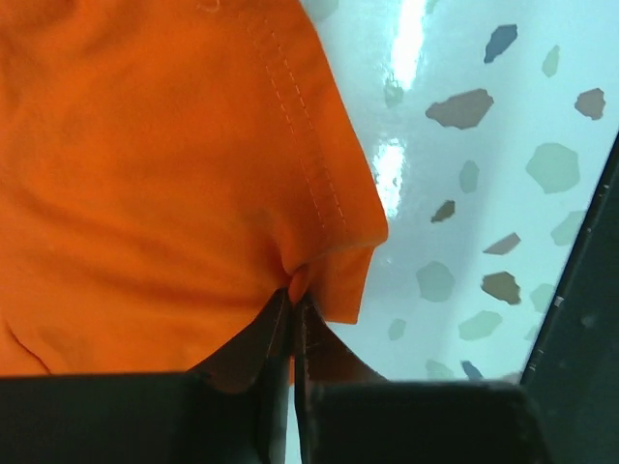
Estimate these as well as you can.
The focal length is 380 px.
Input: Seen from the camera, which is farther off, pixel column 303, row 282 or pixel column 126, row 102?
Output: pixel column 303, row 282
Input: Which object lies further away from the lens, pixel column 132, row 336 or pixel column 538, row 143?
Output: pixel column 132, row 336
Input: Roughly how far is pixel column 303, row 282 from pixel column 132, row 336 in the actual scene in cm?
Output: about 7.3cm
Input: Range to pixel column 548, row 106 in cm?
Output: about 12.1cm
Input: How far does the camera sit from pixel column 304, row 167 in cm?
Output: about 12.5cm
